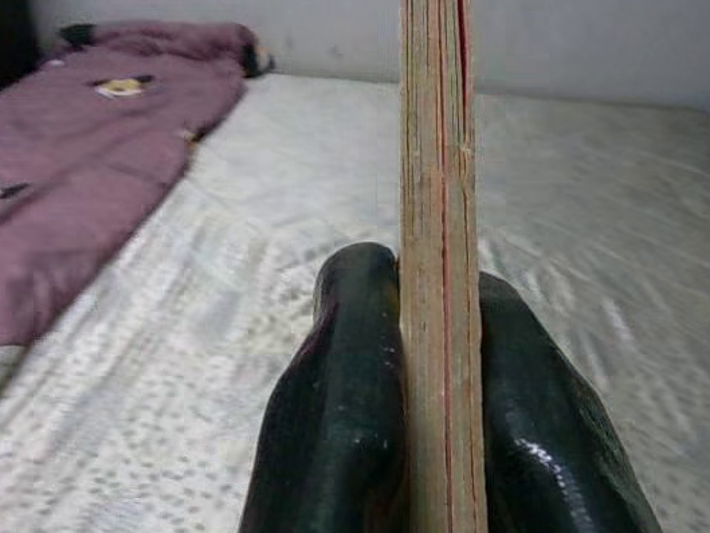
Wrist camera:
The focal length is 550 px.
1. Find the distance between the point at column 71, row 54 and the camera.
Roughly 1.296 meters
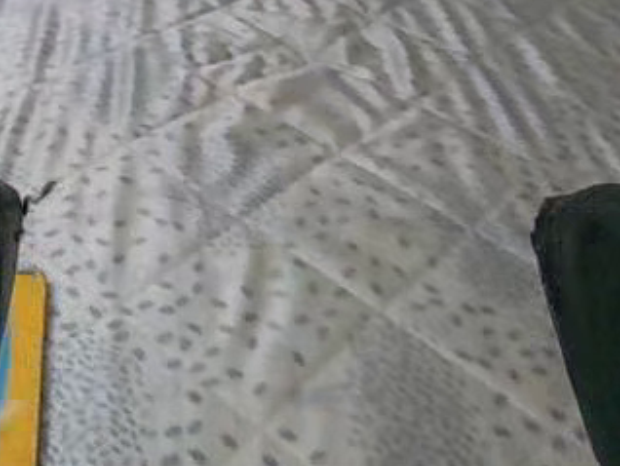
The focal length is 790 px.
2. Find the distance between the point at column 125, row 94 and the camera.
Roughly 0.525 meters
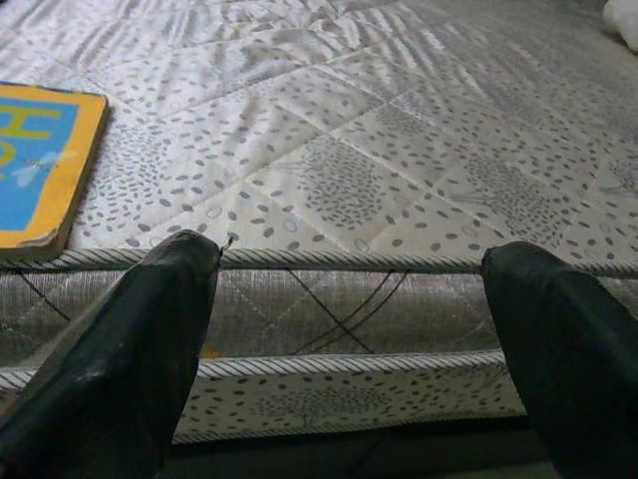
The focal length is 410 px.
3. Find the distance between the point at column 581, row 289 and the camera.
Roughly 0.069 meters
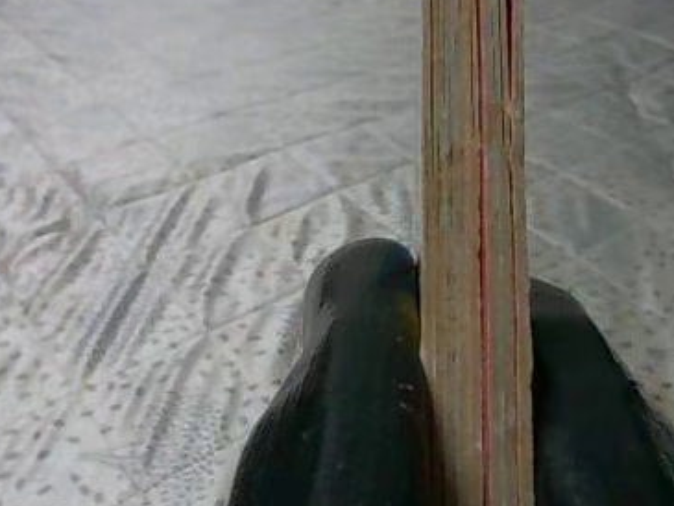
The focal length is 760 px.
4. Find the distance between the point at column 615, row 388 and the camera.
Roughly 0.065 meters
